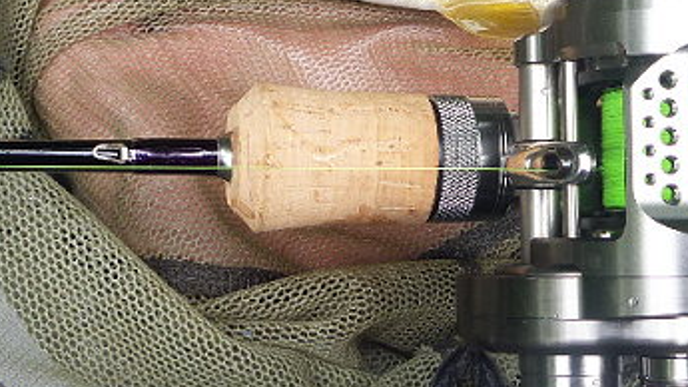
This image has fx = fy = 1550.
Find out if the cork foregrip is farther than 50 centimetres from the camera -> No
Find out if the spot at x=116, y=310 is farther than 50 centimetres from the camera -> No
Find out if the spot at x=36, y=92 is farther than 99 centimetres from the camera -> No
Find out if the spot at x=140, y=350 is farther than 70 centimetres from the camera -> No
